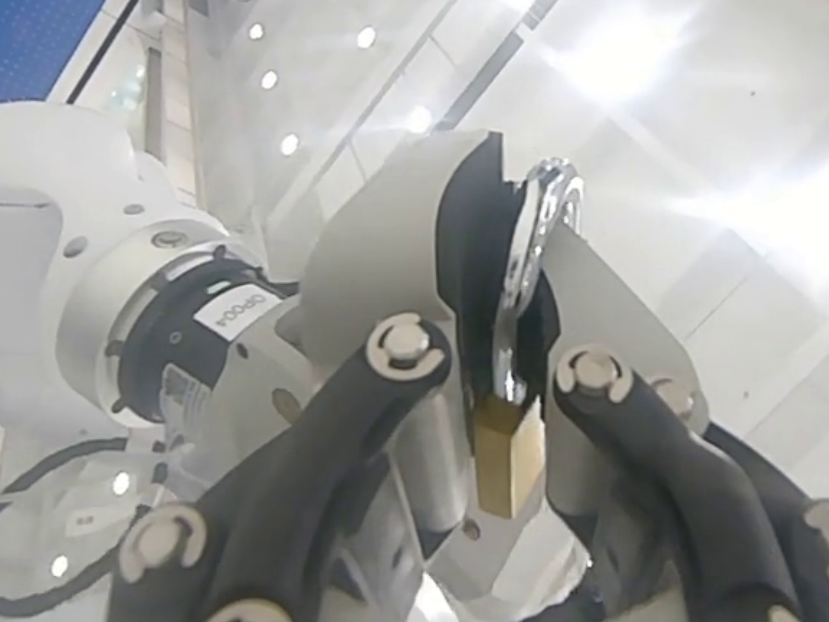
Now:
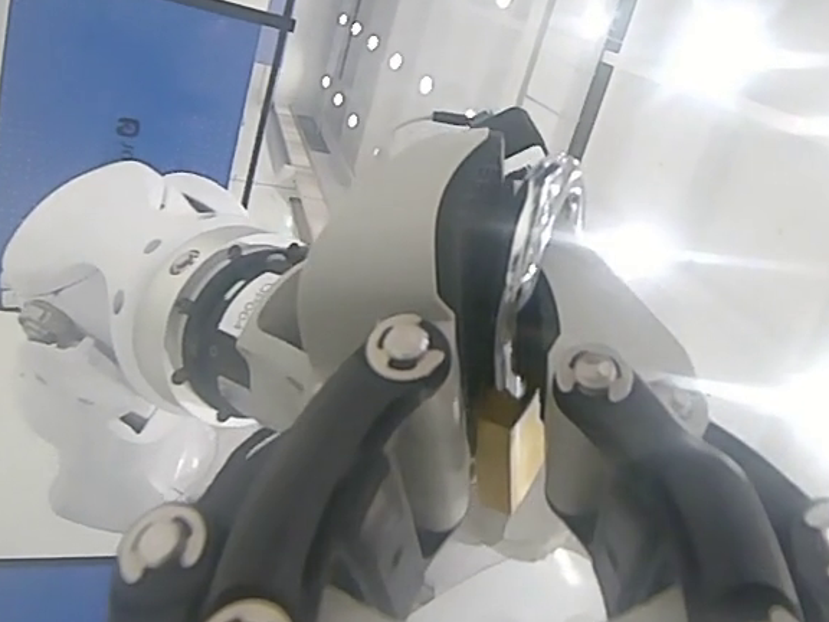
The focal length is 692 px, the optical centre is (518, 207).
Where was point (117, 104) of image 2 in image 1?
out of view
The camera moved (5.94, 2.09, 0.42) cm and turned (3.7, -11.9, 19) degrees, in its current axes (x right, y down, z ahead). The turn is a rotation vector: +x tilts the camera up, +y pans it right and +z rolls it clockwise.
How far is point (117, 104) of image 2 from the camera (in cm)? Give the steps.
Same point in image 1: out of view, so can't triangulate
Depth ≈ 288.8 cm
